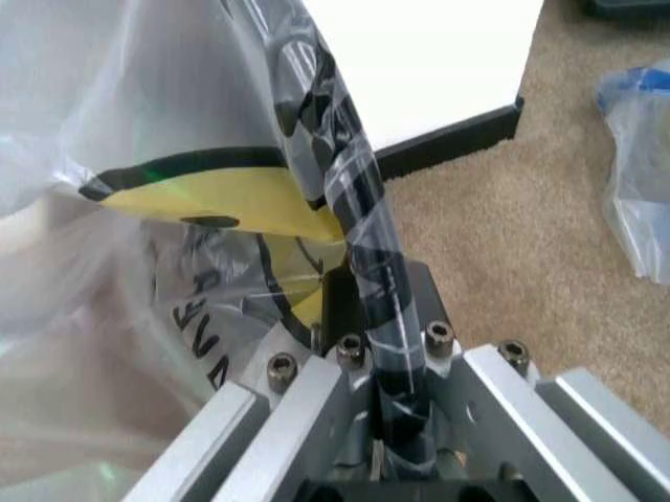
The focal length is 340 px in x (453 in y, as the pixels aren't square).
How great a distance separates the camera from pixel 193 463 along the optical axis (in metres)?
0.063

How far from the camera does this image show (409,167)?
536mm

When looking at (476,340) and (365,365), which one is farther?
(476,340)

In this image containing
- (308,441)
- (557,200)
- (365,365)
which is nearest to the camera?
(308,441)

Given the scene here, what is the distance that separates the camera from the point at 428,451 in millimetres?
86

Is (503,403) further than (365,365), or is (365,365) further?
(365,365)

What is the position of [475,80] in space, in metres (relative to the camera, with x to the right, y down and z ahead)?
(0.200, -0.181, 0.469)

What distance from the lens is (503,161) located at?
53.2 centimetres

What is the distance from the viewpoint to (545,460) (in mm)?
59

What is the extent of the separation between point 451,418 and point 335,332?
37mm

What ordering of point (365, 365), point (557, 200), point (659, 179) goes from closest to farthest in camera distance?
point (365, 365)
point (659, 179)
point (557, 200)

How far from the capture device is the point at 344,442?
0.088 meters

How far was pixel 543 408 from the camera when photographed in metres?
0.068

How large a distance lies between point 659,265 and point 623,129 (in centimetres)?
13.8

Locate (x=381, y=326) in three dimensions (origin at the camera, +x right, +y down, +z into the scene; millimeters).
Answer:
(11, 13, 78)

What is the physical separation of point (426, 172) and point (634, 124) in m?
0.265

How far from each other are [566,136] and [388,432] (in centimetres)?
60.1

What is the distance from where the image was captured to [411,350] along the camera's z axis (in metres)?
0.079

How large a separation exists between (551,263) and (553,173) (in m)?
0.124

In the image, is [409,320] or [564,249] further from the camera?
[564,249]

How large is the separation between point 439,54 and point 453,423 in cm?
42.1

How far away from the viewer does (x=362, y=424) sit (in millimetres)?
90

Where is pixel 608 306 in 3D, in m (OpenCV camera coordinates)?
(0.344, 0.049, 0.417)
